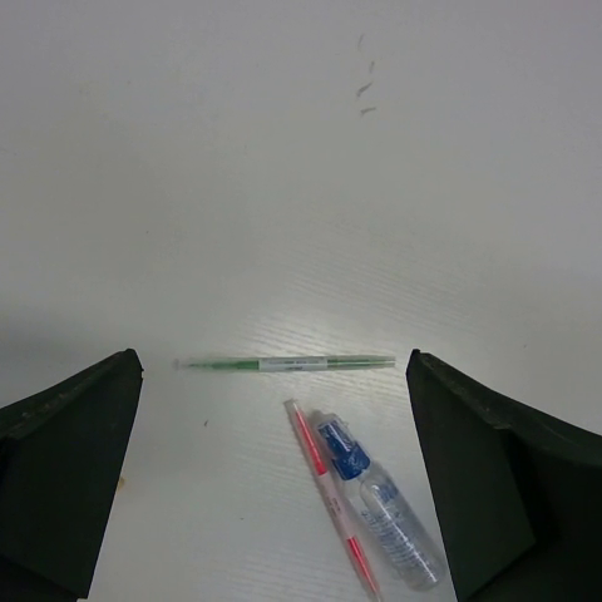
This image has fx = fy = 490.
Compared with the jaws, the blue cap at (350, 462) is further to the right in the image.
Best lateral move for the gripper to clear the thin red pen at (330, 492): left.
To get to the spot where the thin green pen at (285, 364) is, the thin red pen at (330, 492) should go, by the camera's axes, 3.1cm left, 8.7cm up and 0.5cm forward.
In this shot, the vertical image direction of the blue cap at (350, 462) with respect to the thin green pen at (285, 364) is down.
